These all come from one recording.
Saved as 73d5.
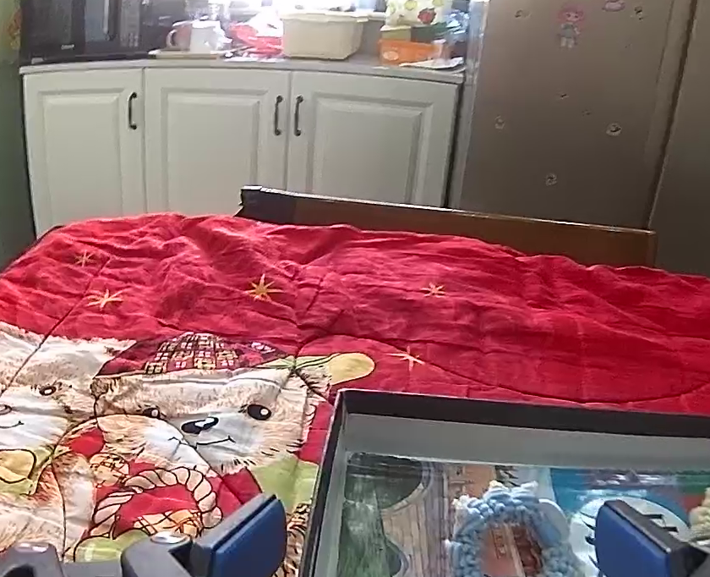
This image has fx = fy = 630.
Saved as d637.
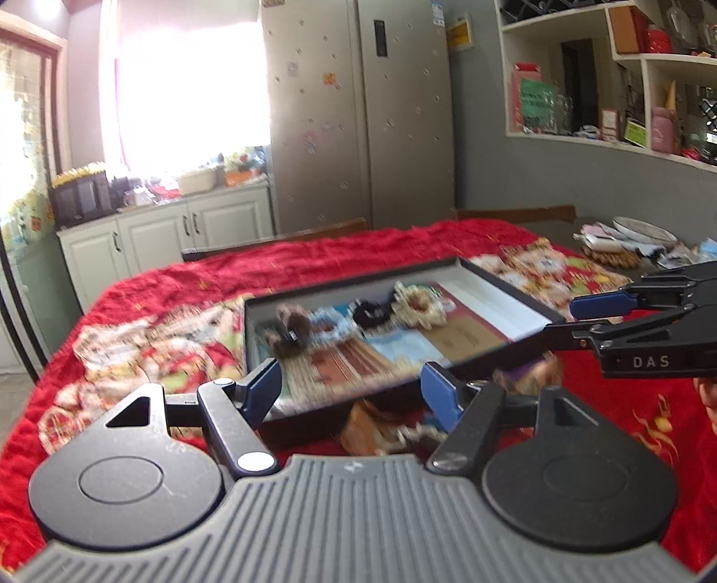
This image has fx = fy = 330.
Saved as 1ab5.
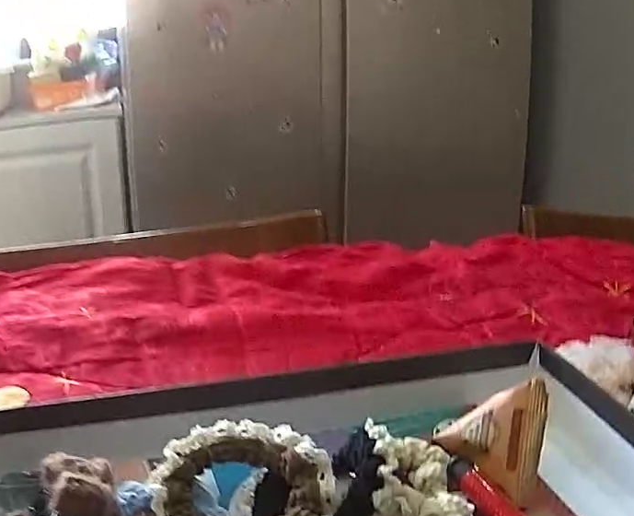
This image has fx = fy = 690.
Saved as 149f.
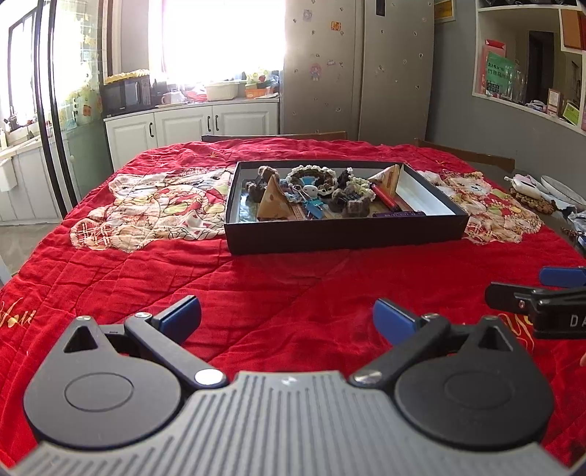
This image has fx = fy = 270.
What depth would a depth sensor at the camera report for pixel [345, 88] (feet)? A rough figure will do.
4 feet

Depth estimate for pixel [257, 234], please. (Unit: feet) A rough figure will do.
1 foot

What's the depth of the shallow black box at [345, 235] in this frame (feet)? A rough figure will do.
1 foot

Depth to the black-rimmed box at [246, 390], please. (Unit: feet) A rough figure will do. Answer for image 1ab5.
1 foot

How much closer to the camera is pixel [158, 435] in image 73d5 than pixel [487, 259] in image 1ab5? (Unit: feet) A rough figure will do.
1 foot

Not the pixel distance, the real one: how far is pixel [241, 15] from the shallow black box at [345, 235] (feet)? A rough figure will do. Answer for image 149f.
8 feet

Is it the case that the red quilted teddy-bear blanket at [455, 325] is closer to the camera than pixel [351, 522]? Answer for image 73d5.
no

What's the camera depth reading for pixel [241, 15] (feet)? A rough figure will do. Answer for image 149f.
6 feet

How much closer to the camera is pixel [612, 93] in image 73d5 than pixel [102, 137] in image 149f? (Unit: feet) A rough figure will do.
2 feet

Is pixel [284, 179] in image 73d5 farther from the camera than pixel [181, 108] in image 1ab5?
yes

